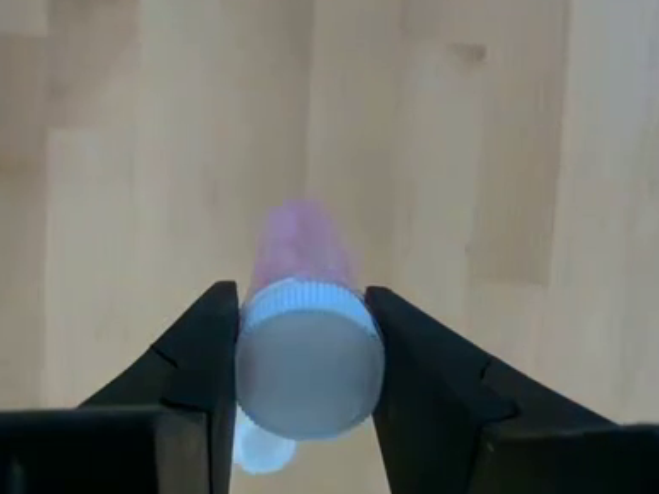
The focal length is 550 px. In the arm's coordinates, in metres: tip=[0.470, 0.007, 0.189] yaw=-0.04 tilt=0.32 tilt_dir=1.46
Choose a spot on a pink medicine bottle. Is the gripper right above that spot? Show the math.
Pink medicine bottle: at (300, 247)
Where the gripper would land: (310, 313)
Gap right in the image ≈ -0.002 m
Gap up in the image ≈ 0.013 m
Image right, in the arm's axes = (cos(yaw), sin(yaw)) = (cos(-0.04), sin(-0.04)) = (0.999, -0.040)
Image up, in the arm's axes = (-sin(yaw), cos(yaw)) = (0.040, 0.999)
Move = gap right × image right + gap up × image up = -0.002 × (0.999, -0.040) + 0.013 × (0.040, 0.999) = (-0.001, 0.013) m
New position = tip + move = (0.470, 0.007) + (-0.001, 0.013) = (0.469, 0.020) m
Length of the move = √((-0.001)² + 0.013²) = 0.013 m
Lined up (within 0.02 m)? 0.013 < 0.02, so yes
